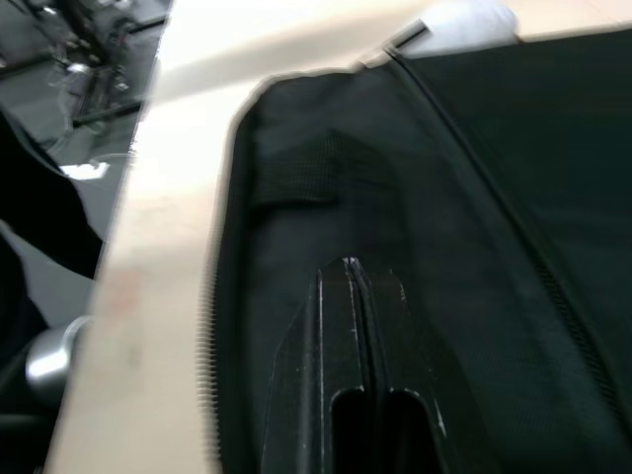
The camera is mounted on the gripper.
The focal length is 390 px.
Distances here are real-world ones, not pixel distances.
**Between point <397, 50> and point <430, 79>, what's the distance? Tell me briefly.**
Best guess: 1.5 inches.

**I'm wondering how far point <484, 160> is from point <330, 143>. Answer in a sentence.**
It's about 2.7 inches.

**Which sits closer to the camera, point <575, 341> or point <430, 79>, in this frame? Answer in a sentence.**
Point <575, 341> is closest.

